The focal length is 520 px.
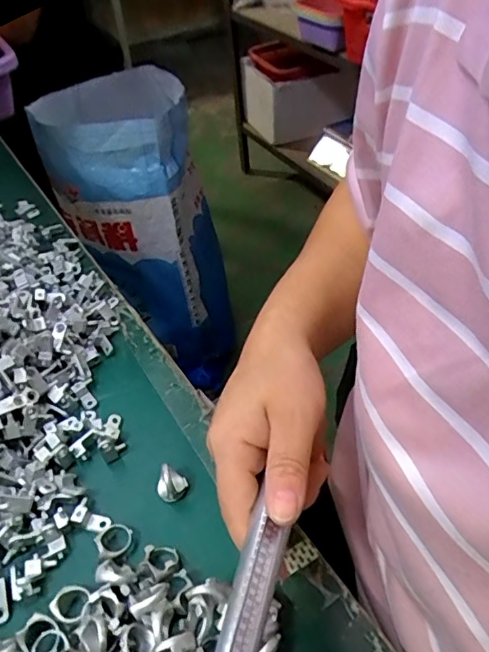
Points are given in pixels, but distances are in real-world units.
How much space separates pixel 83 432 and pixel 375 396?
0.218 meters

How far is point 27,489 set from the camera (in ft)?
1.095

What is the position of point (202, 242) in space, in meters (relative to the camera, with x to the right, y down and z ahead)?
(-0.095, -0.187, 1.169)

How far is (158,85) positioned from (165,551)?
903 millimetres

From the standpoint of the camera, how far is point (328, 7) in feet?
4.202

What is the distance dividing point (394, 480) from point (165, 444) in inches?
7.10

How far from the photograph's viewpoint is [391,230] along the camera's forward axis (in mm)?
230

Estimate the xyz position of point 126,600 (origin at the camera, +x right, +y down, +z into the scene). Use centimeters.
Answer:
(-6.5, 15.0, 28.5)

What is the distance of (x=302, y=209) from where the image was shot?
1.629 m

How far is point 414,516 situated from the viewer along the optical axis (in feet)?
0.752

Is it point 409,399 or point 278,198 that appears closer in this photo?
point 409,399

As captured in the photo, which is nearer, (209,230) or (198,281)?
(198,281)

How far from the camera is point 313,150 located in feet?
4.857

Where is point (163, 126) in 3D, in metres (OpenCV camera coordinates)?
(-0.133, -0.327, 0.855)

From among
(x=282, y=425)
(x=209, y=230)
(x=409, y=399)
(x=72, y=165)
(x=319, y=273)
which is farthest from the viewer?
(x=209, y=230)

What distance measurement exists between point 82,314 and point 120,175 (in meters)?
0.482

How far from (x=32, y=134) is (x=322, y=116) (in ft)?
2.834

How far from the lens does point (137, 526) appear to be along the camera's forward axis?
1.066ft

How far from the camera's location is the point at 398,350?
238 millimetres

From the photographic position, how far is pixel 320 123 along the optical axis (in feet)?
4.771

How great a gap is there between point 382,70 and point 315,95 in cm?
127.4

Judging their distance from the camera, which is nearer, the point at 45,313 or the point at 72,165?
the point at 45,313

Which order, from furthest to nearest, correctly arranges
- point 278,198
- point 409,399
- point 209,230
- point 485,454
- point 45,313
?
point 278,198 > point 209,230 > point 45,313 > point 409,399 > point 485,454
